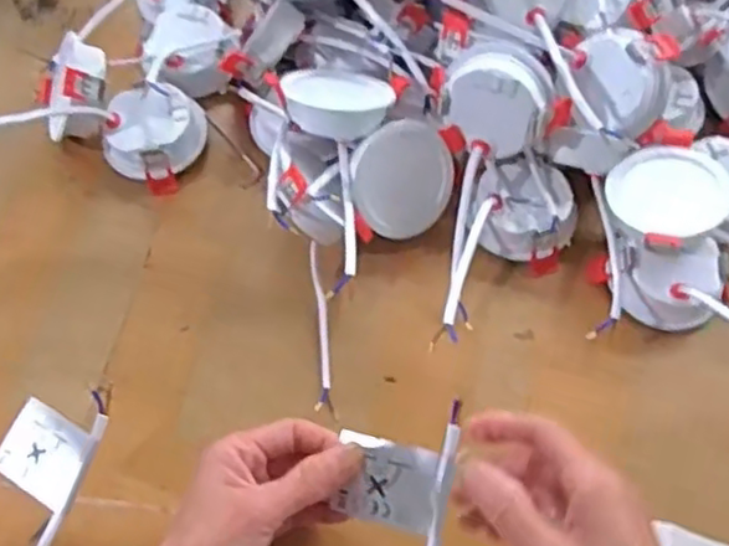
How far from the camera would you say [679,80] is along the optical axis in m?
0.58

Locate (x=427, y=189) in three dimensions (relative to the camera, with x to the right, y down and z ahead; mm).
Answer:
(41, -54, 523)

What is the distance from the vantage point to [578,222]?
54.2 centimetres

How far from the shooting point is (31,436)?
41.8cm

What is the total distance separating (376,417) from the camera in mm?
476

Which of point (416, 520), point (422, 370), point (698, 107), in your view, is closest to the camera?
point (416, 520)

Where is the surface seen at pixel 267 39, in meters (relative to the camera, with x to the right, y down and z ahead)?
(-0.066, -0.159, 0.546)

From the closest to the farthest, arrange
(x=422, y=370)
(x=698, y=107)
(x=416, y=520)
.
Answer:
(x=416, y=520)
(x=422, y=370)
(x=698, y=107)

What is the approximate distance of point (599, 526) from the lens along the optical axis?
1.086 feet

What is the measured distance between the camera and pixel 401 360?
496mm

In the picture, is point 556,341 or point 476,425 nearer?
point 476,425

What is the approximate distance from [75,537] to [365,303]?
217 mm

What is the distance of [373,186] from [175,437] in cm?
19.3

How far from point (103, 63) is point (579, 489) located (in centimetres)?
40.3

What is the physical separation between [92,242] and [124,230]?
22 millimetres

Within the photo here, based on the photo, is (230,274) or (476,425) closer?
(476,425)

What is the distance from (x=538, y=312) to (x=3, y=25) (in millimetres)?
468

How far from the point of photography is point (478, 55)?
0.51 m

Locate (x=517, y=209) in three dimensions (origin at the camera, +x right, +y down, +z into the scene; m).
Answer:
(0.098, -0.041, 0.517)

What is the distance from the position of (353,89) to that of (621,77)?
17.2 cm

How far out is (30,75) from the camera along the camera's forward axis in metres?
0.61

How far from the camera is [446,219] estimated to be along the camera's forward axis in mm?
532
